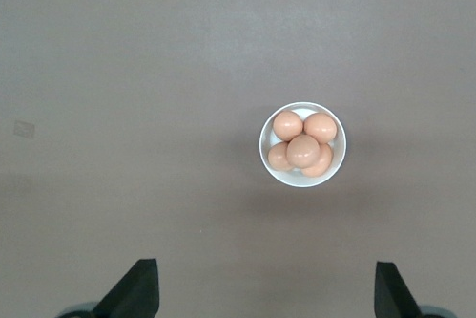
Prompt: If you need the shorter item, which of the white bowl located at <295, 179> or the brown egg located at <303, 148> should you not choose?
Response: The white bowl.

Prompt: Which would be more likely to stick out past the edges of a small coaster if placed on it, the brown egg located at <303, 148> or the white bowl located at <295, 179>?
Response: The white bowl.

